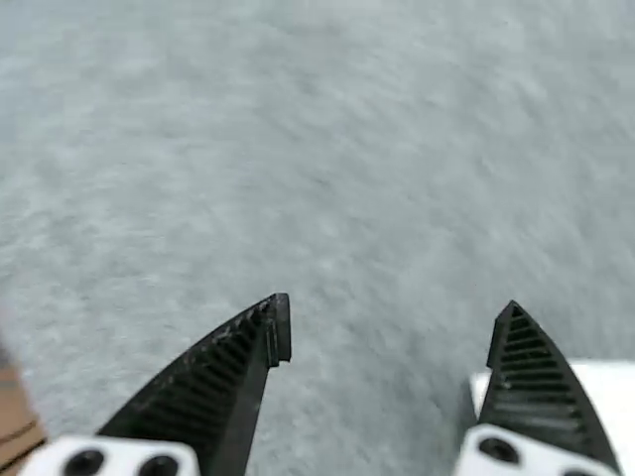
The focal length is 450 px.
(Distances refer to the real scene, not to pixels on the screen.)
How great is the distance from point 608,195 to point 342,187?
0.419ft

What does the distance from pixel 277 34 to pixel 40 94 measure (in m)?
0.11

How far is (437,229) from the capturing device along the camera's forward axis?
216 millimetres

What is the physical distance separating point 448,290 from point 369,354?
4.9 cm

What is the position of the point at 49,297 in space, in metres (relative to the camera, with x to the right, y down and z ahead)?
(-0.120, 0.030, 0.212)

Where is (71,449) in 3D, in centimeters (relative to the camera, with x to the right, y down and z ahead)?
(-3.7, 3.4, 7.1)

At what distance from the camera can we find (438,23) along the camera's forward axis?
210mm

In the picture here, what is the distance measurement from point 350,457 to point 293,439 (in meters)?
0.03

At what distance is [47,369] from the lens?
215 mm

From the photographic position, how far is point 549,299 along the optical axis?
22.0cm

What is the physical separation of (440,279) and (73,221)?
175mm

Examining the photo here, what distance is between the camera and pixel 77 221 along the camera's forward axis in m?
0.21

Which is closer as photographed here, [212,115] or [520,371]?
[520,371]

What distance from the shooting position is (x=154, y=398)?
8.9 cm

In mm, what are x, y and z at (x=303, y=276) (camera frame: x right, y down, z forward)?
(-1, 20, 216)

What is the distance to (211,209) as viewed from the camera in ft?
0.70

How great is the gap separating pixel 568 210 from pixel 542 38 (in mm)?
82

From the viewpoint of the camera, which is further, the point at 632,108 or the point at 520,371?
the point at 632,108

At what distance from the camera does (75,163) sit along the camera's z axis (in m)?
0.21

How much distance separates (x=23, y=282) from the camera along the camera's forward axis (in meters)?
0.21

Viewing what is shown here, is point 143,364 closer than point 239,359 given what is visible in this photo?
No
